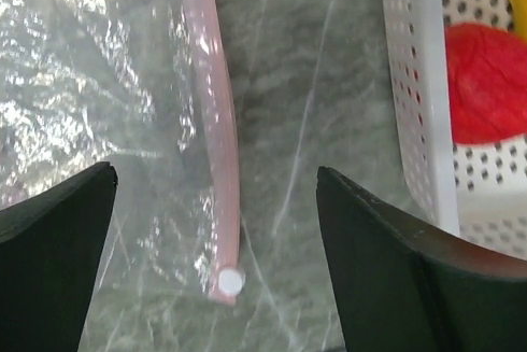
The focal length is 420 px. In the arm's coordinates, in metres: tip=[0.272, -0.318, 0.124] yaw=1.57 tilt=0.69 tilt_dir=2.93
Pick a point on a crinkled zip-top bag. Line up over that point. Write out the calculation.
Crinkled zip-top bag: at (19, 25)
Where the gripper would land: (192, 116)
Gap right in the image ≈ -0.095 m
Gap up in the image ≈ 0.053 m
Image right, in the arm's axes = (cos(yaw), sin(yaw)) = (cos(1.57), sin(1.57)) = (0.001, 1.000)
Image up, in the arm's axes = (-sin(yaw), cos(yaw)) = (-1.000, 0.001)
Move = gap right × image right + gap up × image up = -0.095 × (0.001, 1.000) + 0.053 × (-1.000, 0.001) = (-0.053, -0.095) m
Target = tip + move = (0.272, -0.318) + (-0.053, -0.095) = (0.219, -0.413) m
Distance to move = √((-0.053)² + (-0.095)²) = 0.109 m
Lined up before moving (within 0.02 m)? 0.109 ≥ 0.02, so no
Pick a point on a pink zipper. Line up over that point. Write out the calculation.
Pink zipper: at (210, 79)
Where the gripper would land: (192, 116)
Gap right in the image ≈ 0.010 m
Gap up in the image ≈ 0.023 m
Image right, in the arm's axes = (cos(yaw), sin(yaw)) = (cos(1.57), sin(1.57)) = (0.001, 1.000)
Image up, in the arm's axes = (-sin(yaw), cos(yaw)) = (-1.000, 0.001)
Move = gap right × image right + gap up × image up = 0.010 × (0.001, 1.000) + 0.023 × (-1.000, 0.001) = (-0.023, 0.010) m
Target = tip + move = (0.272, -0.318) + (-0.023, 0.010) = (0.249, -0.308) m
Distance to move = √((-0.023)² + 0.010²) = 0.025 m
Lined up before moving (within 0.02 m)? 0.025 ≥ 0.02, so no
